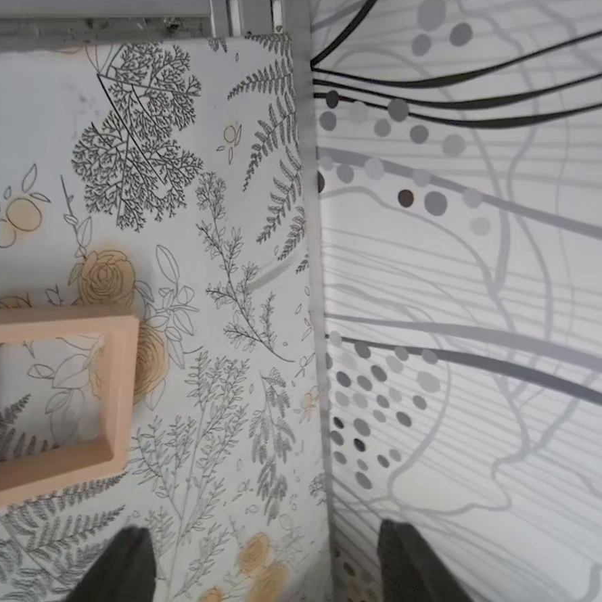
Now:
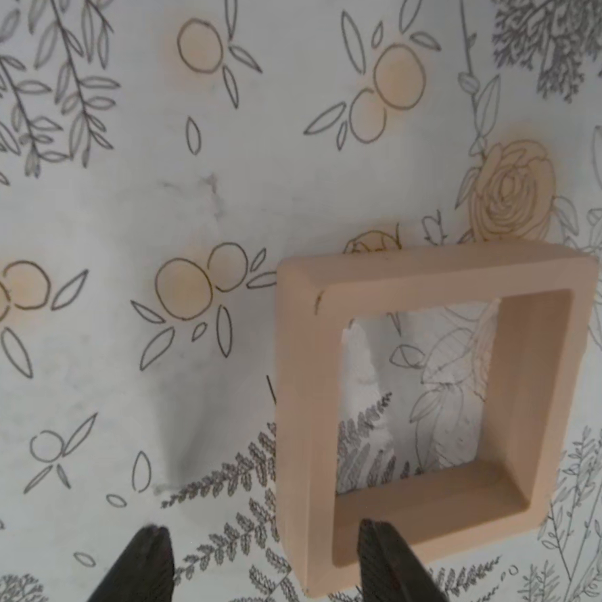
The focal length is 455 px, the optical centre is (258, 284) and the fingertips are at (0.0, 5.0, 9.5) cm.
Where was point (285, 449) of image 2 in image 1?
out of view
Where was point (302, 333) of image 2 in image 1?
out of view
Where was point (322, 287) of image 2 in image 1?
out of view
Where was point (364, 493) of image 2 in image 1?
[8, 461]
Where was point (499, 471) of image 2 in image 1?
[103, 441]
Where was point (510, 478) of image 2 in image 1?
[107, 444]
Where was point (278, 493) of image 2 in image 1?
out of view
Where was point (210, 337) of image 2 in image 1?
out of view
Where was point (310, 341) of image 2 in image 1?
out of view
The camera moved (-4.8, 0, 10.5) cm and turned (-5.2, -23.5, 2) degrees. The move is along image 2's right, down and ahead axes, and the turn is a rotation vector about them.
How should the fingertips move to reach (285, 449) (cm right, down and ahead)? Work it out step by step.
Same point in image 1: out of view, so can't triangulate
Estimated depth ≈ 10.9 cm
Right of the camera ≈ 0.7 cm
Down from the camera ≈ 3.7 cm
Offset = (right, down, depth) - fingertips = (0.7, 3.7, 10.9) - (0.0, 5.0, 9.5) = (0.7, -1.3, 1.4) cm
Between the fingers? no
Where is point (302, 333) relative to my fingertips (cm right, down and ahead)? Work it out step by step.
Same point in image 1: out of view, so can't triangulate
Estimated depth ≈ 9.3 cm
Right of the camera = (x - centre x) * depth / focal length = (302 - 258) * 9.3 / 455 = 0.9 cm
Down from the camera = (y - centre y) * depth / focal length = (333 - 284) * 9.3 / 455 = 1.0 cm
Offset = (right, down, depth) - fingertips = (0.9, 1.0, 9.3) - (0.0, 5.0, 9.5) = (0.9, -4.0, -0.2) cm
Between the fingers? no
